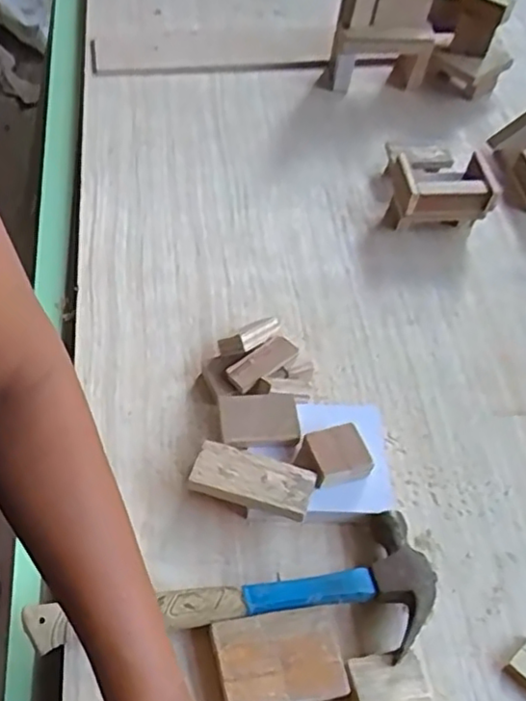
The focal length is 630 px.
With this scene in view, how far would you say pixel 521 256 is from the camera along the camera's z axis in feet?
2.421

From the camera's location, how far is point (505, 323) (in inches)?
26.03

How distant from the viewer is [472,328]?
0.652m

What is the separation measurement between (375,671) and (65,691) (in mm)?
208

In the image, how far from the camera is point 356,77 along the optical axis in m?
0.913

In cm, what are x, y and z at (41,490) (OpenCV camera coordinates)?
(-11.6, 7.4, 31.2)

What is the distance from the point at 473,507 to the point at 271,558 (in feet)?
0.556

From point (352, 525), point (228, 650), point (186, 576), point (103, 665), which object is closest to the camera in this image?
point (103, 665)

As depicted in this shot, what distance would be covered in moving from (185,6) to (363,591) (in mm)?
844

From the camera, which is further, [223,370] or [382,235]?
[382,235]

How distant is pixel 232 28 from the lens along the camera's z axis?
957 millimetres

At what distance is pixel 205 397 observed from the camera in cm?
55.7

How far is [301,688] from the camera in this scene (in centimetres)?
38.3

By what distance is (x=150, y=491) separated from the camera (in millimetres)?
480

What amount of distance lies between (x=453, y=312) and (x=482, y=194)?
0.427ft

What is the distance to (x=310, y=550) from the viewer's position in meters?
0.474

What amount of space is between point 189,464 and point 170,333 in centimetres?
14.3

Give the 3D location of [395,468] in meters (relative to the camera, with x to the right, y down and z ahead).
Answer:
(0.106, 0.102, 0.533)

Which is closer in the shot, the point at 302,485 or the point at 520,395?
the point at 302,485

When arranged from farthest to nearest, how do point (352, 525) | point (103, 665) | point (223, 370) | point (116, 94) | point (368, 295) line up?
point (116, 94), point (368, 295), point (223, 370), point (352, 525), point (103, 665)

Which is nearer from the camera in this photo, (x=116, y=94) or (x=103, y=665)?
(x=103, y=665)

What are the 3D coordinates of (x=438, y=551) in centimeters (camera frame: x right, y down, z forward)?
(13.3, 15.7, 48.5)

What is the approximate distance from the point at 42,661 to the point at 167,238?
443 mm
